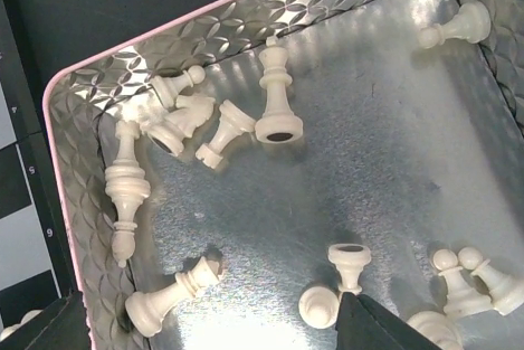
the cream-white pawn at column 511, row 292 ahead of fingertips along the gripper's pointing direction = 5 centimeters
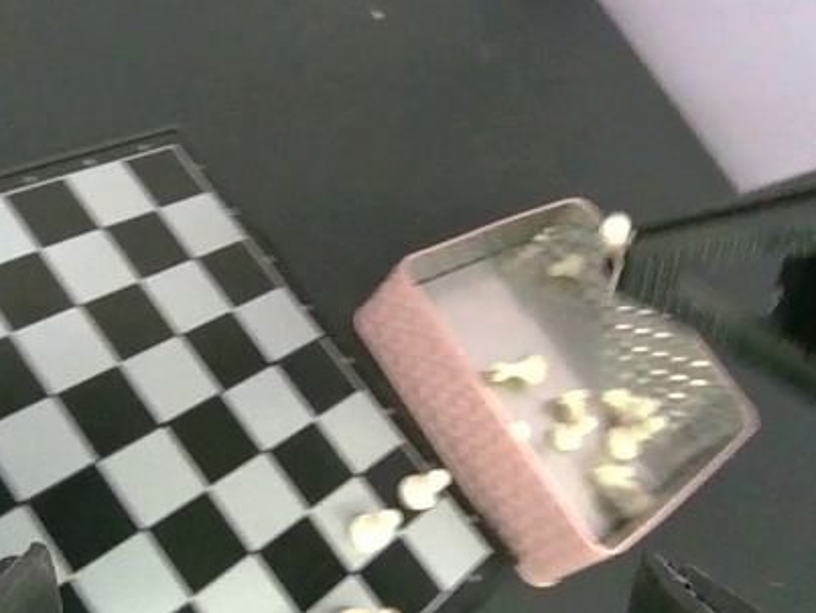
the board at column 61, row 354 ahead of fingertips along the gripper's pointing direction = 21 centimeters
